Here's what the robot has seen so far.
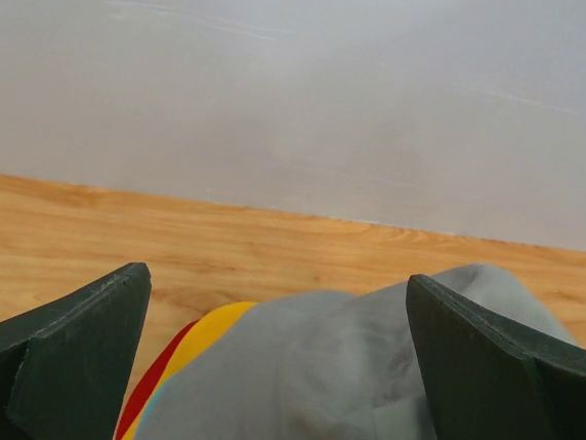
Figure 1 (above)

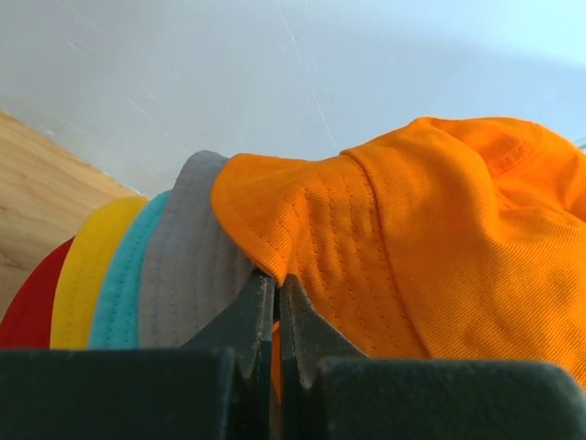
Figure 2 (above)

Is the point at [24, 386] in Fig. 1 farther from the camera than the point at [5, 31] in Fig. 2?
Nope.
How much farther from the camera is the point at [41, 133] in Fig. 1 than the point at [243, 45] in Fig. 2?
0.067 m.
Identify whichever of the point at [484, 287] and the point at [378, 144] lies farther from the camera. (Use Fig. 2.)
The point at [378, 144].
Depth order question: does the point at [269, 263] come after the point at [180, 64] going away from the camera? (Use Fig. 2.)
Nope.
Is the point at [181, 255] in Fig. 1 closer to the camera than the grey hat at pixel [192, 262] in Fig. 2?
Nope.
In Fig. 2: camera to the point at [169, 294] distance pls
Roughly 0.129 m.
